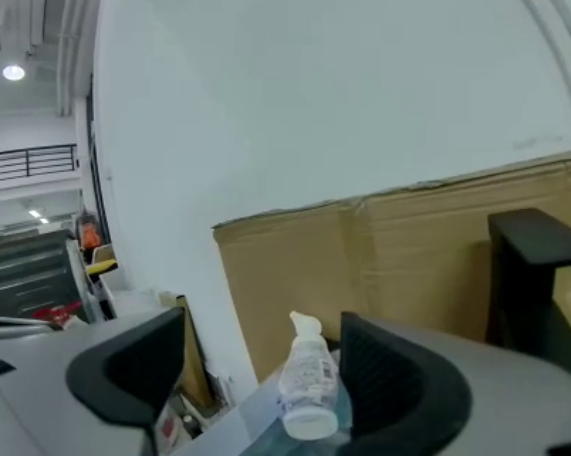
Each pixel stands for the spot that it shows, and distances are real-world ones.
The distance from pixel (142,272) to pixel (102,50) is 187 cm.
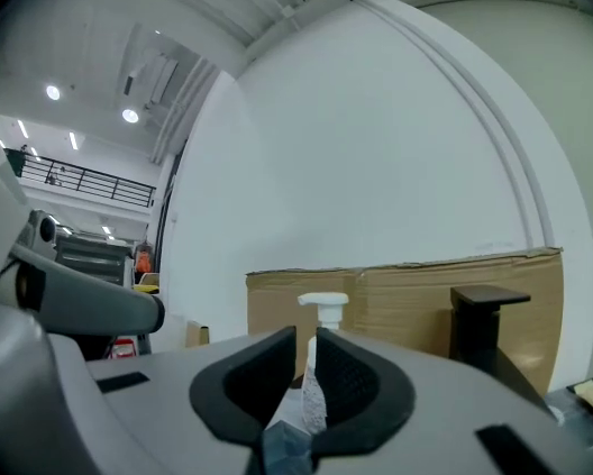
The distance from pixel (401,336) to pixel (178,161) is 637 cm.
